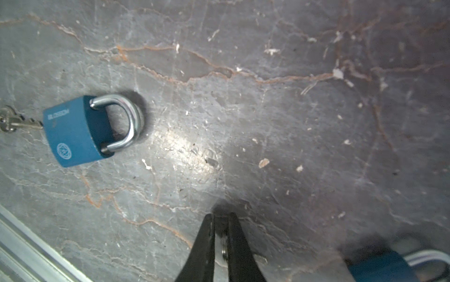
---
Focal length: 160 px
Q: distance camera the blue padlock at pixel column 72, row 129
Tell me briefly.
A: 93 millimetres.
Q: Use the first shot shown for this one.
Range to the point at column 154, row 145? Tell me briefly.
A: Around 101 millimetres.
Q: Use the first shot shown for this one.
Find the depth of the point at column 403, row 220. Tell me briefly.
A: Approximately 79 millimetres.
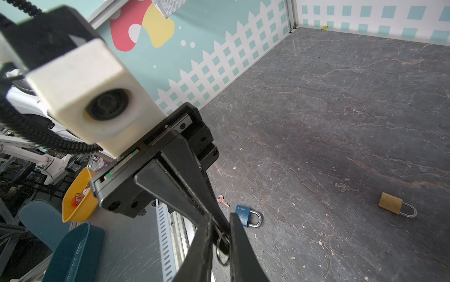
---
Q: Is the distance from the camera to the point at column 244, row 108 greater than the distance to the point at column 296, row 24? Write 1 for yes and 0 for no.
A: 0
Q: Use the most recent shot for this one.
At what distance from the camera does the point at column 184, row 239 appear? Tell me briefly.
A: 406 millimetres, roughly.
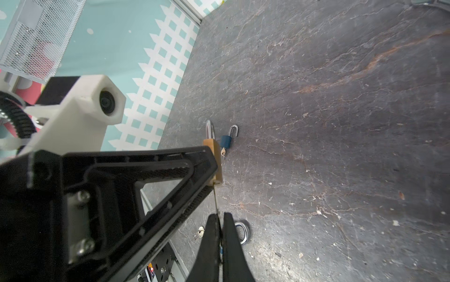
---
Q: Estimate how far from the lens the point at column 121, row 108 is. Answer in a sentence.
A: That's 143 millimetres.
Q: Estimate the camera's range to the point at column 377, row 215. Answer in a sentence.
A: The point at column 377, row 215 sits about 159 millimetres away.
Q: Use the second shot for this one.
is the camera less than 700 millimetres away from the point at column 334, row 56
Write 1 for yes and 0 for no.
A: 1
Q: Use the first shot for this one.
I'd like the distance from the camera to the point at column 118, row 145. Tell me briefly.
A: 96 millimetres from the camera.
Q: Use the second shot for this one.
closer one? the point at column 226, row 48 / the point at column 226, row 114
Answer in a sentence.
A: The point at column 226, row 114 is nearer.
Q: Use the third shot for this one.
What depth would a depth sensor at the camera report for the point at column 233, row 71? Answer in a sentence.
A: It's roughly 406 millimetres from the lens.
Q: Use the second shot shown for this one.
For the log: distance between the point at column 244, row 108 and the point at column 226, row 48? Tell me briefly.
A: Close to 296 millimetres.
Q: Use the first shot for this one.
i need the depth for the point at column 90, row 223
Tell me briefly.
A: Looks like 122 millimetres.
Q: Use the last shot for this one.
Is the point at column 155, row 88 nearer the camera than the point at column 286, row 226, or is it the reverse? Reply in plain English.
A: The point at column 286, row 226, by the look of it.
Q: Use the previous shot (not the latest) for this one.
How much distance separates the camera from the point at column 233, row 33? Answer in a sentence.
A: It's about 667 millimetres away.
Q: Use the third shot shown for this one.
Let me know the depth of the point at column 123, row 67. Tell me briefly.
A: Approximately 590 millimetres.
